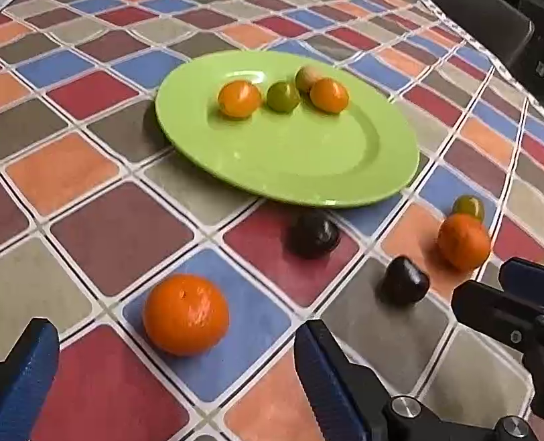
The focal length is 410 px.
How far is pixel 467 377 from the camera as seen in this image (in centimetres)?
21.6

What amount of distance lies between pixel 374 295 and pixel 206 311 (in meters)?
0.11

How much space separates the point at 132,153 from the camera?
0.941 feet

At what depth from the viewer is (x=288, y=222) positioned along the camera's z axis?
10.62 inches

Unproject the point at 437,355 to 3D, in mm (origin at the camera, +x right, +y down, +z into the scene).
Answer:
(102, 78, 224)

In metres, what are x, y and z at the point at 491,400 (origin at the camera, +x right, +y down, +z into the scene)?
(0.140, 0.105, 0.208)

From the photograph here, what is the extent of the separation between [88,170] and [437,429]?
0.867 feet

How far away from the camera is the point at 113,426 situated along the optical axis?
16.0 cm

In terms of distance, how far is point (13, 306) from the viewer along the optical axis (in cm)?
18.5

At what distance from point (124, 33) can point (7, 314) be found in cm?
38.1

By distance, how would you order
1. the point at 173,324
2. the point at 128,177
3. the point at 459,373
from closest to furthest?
1. the point at 173,324
2. the point at 459,373
3. the point at 128,177

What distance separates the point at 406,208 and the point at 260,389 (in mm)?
182

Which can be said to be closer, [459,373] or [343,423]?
[343,423]

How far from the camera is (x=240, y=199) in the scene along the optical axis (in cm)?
27.5

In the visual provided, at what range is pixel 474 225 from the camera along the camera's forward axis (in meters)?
0.26

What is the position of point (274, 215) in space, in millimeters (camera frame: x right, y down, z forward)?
(2, -3, 272)

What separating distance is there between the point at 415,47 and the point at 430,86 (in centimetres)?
14.4

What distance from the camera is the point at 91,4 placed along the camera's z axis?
1.654ft

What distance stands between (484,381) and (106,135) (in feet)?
1.04

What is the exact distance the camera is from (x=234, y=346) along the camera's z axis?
0.665ft

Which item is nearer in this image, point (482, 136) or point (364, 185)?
point (364, 185)

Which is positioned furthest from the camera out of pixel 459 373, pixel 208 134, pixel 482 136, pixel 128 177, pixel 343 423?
pixel 482 136

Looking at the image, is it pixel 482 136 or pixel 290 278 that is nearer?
pixel 290 278
